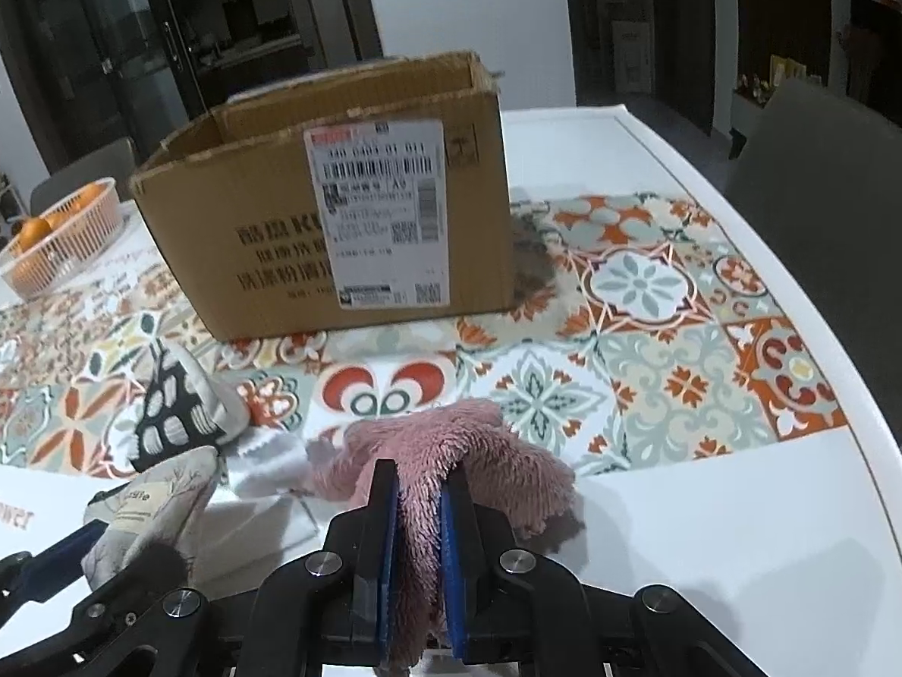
Input: Does the cardboard box at [259, 207] need a bigger clear spot on the shelf than the white shipping label at [377, 176] before the robot sets it down?
Output: yes
Input: If the ratio of the length of the cardboard box at [259, 207] to the length of the white shipping label at [377, 176] were reported as greater than 1, would that be an error?
Output: no
Input: Should the operator aim the camera further left or right to push the cardboard box at [259, 207] out of the frame sooner?
Output: right
